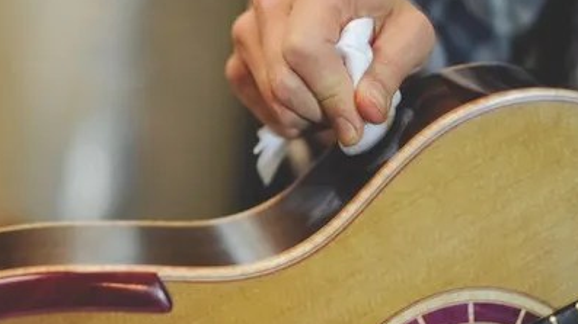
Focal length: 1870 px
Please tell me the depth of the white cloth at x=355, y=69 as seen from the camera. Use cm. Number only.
91.4

